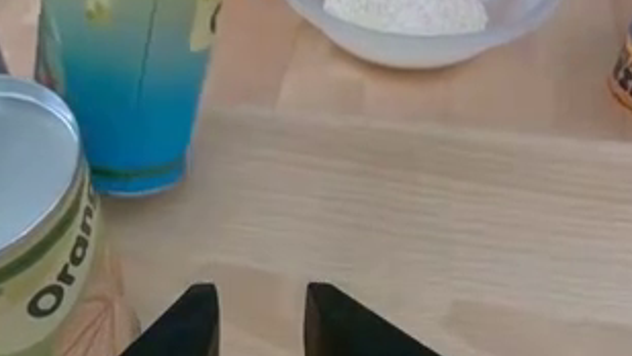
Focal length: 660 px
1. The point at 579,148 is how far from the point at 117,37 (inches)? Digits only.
7.9
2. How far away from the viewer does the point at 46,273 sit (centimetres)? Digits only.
14.5
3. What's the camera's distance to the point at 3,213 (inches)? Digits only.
5.6
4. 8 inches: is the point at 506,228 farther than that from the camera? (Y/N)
Y
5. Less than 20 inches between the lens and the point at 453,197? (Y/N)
Y
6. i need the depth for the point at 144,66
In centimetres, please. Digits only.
21.6
